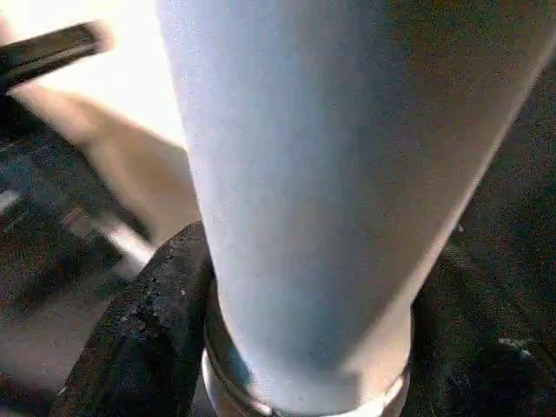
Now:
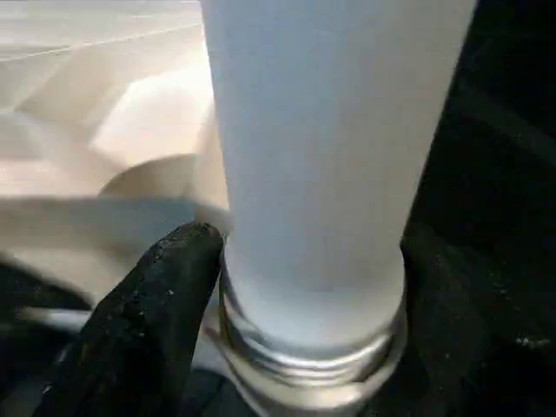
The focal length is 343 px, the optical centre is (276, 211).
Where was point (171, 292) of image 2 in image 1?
on the gripper
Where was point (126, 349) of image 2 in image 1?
on the gripper
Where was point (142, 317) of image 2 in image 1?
on the gripper
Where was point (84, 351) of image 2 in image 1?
on the gripper
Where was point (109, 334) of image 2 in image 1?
on the gripper
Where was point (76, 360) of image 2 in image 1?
on the gripper
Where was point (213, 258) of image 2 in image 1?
on the gripper
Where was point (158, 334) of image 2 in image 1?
on the gripper
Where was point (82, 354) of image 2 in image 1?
on the gripper
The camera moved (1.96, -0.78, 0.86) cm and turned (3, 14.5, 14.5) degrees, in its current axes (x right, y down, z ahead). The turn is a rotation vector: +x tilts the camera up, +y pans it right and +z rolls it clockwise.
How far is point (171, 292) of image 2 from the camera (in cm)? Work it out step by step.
In image 1: it moves with the camera, so can't triangulate
Estimated depth ~ 7.4 cm
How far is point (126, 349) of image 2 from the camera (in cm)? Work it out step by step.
In image 1: it moves with the camera, so can't triangulate
Estimated depth ~ 6.2 cm
